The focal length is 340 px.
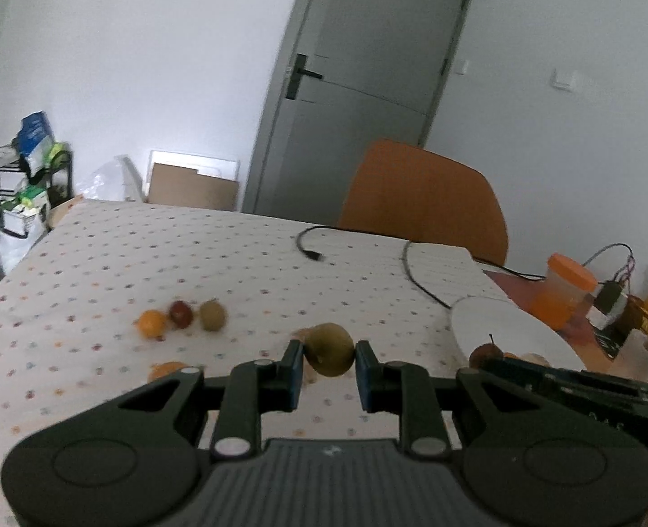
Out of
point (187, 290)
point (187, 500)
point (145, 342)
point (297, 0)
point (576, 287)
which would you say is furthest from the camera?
point (297, 0)

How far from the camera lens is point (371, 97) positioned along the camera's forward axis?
5.236ft

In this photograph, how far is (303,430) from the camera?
0.725ft

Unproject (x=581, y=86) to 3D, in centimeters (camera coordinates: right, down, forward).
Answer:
(88.5, -62.4, 78.4)

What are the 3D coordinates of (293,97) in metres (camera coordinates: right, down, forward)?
(-0.154, -0.824, 1.520)

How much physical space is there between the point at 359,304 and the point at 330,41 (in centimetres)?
153.5

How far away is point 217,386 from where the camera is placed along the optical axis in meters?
0.095

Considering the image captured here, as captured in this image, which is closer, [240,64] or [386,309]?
[386,309]

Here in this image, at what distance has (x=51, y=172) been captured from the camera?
123.5 centimetres

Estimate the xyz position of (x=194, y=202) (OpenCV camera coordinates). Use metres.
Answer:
(-0.650, -0.307, 1.588)

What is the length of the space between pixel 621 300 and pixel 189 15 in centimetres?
195.7

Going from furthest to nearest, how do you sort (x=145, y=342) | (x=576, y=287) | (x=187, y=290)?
(x=576, y=287)
(x=187, y=290)
(x=145, y=342)

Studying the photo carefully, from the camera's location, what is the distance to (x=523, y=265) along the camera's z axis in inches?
41.98

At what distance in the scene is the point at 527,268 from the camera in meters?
1.046

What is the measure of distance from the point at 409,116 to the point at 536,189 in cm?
91.0

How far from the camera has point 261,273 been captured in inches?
15.35

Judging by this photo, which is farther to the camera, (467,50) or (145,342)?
(467,50)

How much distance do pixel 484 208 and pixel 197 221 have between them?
2.363ft

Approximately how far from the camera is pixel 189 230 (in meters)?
0.436

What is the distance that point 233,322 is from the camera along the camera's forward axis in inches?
12.03

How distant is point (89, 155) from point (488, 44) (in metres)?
2.122

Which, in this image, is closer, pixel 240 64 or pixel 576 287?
pixel 576 287

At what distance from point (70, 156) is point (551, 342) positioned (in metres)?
2.058
